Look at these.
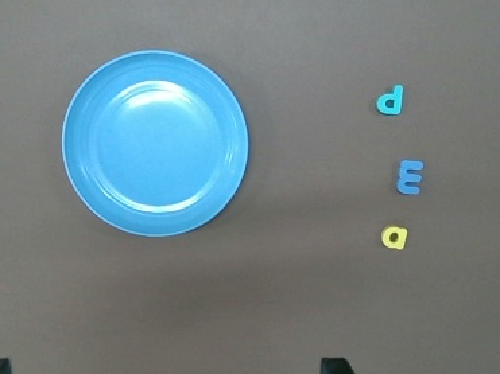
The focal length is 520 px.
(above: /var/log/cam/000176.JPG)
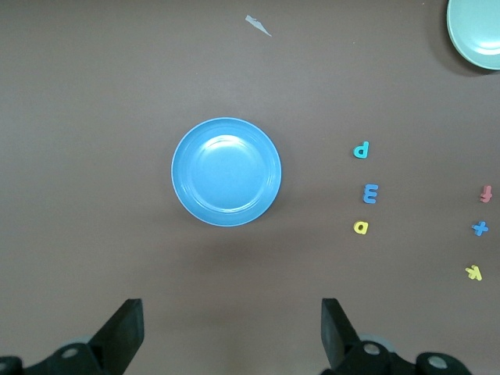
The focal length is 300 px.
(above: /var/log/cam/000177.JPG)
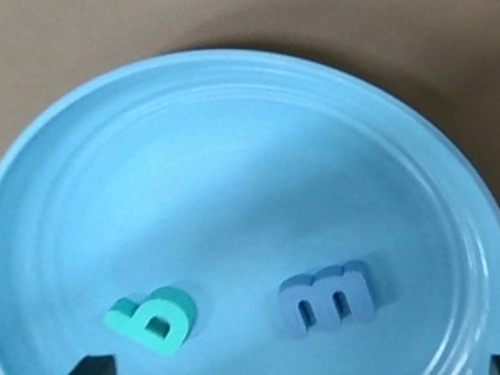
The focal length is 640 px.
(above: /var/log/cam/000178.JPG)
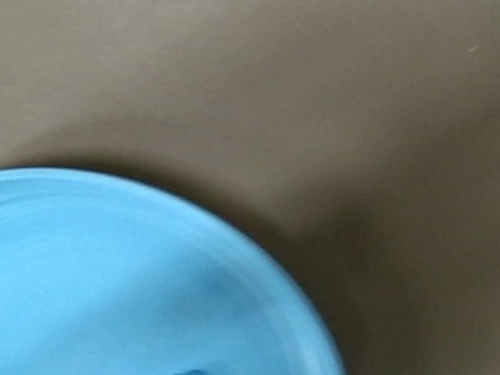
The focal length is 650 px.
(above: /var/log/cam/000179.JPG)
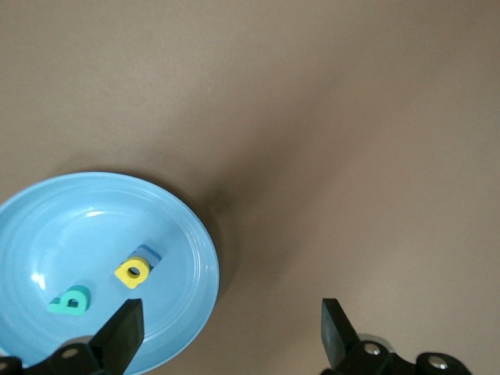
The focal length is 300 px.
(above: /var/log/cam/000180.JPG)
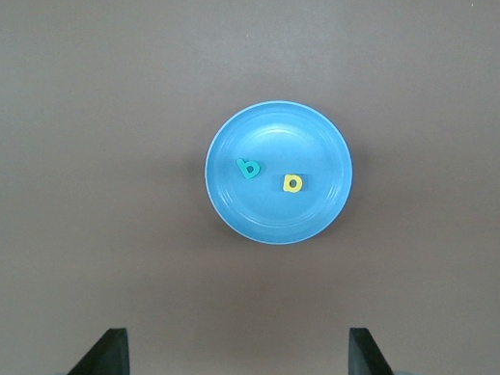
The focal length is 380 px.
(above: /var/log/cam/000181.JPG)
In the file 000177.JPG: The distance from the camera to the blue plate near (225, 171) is 564 mm.
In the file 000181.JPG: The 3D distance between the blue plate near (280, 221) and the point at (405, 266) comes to 203 mm.
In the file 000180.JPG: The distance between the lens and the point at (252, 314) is 325 mm.
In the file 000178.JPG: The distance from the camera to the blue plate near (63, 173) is 242 mm.
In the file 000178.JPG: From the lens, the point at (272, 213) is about 240 mm away.
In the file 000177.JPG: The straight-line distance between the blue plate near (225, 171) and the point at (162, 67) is 218 mm.
